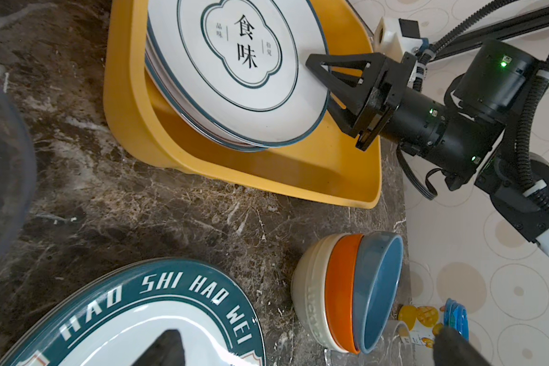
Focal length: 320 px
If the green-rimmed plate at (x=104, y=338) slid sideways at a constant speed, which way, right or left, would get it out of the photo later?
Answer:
right
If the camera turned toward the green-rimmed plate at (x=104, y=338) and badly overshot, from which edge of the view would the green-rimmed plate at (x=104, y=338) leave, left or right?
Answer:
right
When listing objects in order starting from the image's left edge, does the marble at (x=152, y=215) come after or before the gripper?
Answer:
before
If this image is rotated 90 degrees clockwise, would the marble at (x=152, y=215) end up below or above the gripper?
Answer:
above
